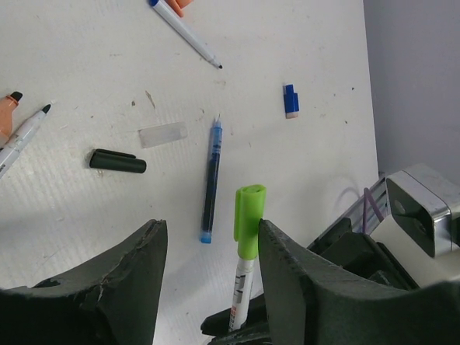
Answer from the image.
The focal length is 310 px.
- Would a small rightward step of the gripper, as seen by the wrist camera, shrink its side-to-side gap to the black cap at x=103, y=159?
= no
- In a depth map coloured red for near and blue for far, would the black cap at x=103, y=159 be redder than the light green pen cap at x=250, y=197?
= no
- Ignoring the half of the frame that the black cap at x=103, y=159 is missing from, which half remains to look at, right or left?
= left
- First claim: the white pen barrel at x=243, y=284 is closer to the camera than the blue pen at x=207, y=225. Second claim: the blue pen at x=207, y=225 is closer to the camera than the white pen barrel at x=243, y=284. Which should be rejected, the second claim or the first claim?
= the second claim
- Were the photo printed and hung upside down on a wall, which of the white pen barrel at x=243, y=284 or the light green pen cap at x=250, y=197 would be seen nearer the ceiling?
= the white pen barrel
